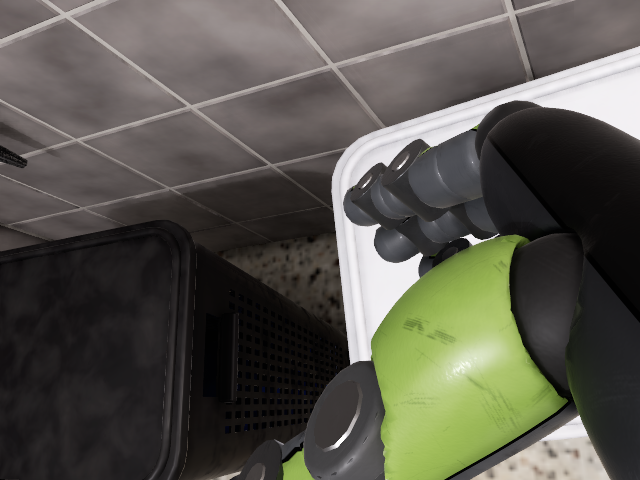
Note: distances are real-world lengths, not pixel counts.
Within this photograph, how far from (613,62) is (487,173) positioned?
51.0 cm

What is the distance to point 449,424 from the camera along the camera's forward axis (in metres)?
0.091

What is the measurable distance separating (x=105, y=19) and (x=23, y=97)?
0.703ft

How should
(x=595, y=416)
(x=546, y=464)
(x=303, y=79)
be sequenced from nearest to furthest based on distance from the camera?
(x=595, y=416), (x=303, y=79), (x=546, y=464)

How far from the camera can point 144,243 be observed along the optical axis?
75.0 centimetres

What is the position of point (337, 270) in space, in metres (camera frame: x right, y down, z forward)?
(0.037, 0.064, 1.285)

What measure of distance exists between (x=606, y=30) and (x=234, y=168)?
0.565 metres

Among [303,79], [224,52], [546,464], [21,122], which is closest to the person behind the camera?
[224,52]

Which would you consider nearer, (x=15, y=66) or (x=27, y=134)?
(x=15, y=66)

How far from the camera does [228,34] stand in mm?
660

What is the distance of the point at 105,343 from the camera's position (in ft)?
2.410

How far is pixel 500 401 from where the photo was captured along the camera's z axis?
3.42 inches

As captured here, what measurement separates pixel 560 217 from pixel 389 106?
0.739m

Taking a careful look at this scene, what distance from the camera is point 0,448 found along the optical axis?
76.5 cm

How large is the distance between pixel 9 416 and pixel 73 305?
16.1 cm

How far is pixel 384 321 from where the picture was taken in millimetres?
103

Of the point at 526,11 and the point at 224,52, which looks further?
the point at 224,52

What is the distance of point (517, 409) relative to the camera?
8.7 cm

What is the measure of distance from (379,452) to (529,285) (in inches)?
1.45

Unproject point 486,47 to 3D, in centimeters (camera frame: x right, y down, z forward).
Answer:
(18.6, -21.6, 68.8)

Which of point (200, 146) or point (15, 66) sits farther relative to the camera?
point (200, 146)

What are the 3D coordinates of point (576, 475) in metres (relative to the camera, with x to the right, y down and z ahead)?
(0.414, 0.380, 0.992)

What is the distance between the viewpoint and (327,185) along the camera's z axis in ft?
3.486
